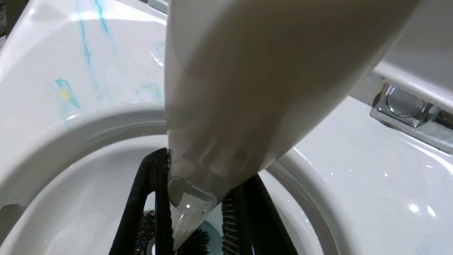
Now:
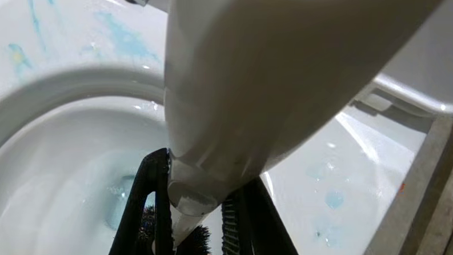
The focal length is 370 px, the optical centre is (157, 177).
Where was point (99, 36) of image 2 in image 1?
[160, 71]
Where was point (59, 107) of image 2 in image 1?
[109, 146]
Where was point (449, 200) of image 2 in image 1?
out of view
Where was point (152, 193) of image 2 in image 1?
on the gripper
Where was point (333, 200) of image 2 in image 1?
out of view
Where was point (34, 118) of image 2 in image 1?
[81, 158]
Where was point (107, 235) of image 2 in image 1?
out of view
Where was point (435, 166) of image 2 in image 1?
out of view
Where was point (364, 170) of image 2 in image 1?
out of view
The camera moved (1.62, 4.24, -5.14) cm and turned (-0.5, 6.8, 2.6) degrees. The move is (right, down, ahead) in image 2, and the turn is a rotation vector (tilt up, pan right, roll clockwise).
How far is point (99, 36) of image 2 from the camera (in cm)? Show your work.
In image 1: (160, 71)
Lens distortion: small
With the camera's turn undone = (160, 71) rotated by (0.5, -6.8, -2.6) degrees = (111, 68)
Parallax in y = 68 - 36 = 32 px
Pixels from centre = 68 - 177 = -109 px
Depth = (focal length × move down - pixels from centre × move ahead) / parallax = (370 × 4.24 - (-109) × (-5.14)) / 32 = (1568.8 - 560.26) / 32 = 1008.54 / 32 = 31.5 cm
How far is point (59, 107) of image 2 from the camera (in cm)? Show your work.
In image 1: (109, 146)
Lens distortion: small
With the camera's turn undone = (109, 146) rotated by (0.5, -6.8, -2.6) degrees = (62, 145)
Parallax in y = 145 - 107 = 38 px
Pixels from centre = 145 - 177 = -32 px
Depth = (focal length × move down - pixels from centre × move ahead) / parallax = (370 × 4.24 - (-32) × (-5.14)) / 38 = (1568.8 - 164.48) / 38 = 1404.32 / 38 = 37.0 cm
